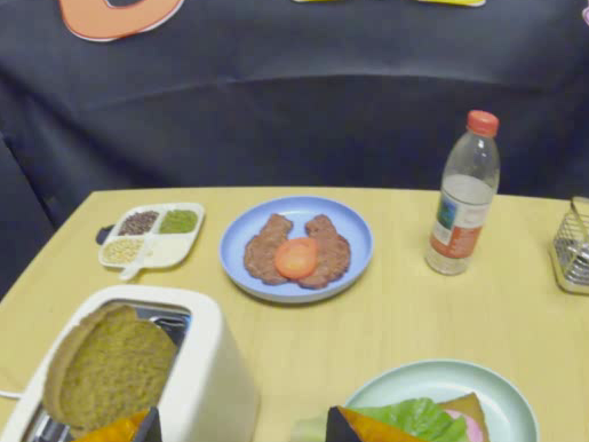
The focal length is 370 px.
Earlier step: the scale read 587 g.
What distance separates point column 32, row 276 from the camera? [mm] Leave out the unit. 506
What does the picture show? A light wooden-looking table with plates of food, a bottle and a white appliance holding a brown slice, seen from above a gripper.
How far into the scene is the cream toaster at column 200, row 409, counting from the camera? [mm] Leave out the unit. 170
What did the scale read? 587 g
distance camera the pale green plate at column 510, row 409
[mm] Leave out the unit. 268
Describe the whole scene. A pale yellow table stands in front of a dark cloth backdrop. On it are a blue plate with brown pieces and a round orange-red slice, a sectioned white dish, a red-capped bottle, a wire basket and a pale green plate with leafy greens. A white appliance with a brown, bread-like slice sits at the left, and orange-tipped gripper fingers show at the bottom edge.
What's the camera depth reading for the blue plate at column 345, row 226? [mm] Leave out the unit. 540
